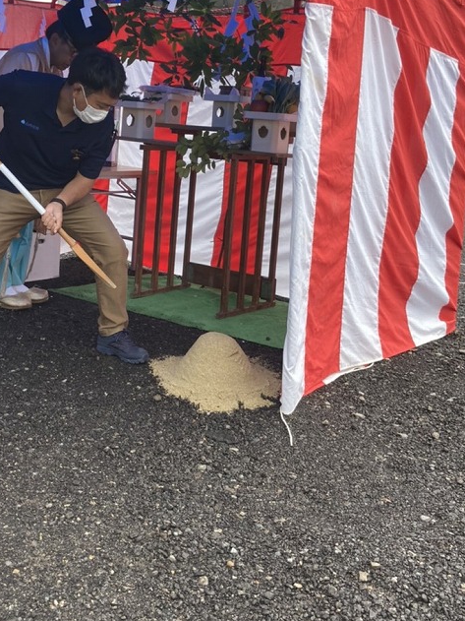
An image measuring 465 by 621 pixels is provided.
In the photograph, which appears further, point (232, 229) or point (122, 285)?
point (232, 229)

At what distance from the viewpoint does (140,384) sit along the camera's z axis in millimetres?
3891

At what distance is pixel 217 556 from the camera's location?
2.54 m

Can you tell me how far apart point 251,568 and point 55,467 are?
0.89 metres

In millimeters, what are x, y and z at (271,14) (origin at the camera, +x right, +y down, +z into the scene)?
(250, -1849, 4789)

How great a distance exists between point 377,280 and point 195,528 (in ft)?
6.65

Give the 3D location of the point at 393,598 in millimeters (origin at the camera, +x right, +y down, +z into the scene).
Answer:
(466, 836, 2422)

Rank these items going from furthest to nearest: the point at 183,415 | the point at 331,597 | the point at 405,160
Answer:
the point at 405,160 → the point at 183,415 → the point at 331,597

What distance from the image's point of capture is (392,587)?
8.13ft

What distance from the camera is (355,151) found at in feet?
12.2

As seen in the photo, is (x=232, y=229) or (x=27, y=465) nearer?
(x=27, y=465)

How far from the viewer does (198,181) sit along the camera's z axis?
6.19 meters

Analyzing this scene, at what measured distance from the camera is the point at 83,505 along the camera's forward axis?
2741 millimetres

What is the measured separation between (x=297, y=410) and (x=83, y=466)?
1.14 m

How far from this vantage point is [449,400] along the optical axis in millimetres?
4100

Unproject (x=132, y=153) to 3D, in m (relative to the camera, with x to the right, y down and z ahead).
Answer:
(-0.85, -1.34, 6.54)

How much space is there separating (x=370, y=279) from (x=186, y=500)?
1785 millimetres

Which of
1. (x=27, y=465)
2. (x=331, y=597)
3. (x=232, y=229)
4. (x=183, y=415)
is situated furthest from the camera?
(x=232, y=229)

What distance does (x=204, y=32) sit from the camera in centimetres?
510

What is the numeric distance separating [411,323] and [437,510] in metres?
1.96

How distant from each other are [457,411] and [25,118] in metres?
2.58

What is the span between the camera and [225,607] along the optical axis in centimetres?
230

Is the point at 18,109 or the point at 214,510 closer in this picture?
the point at 214,510
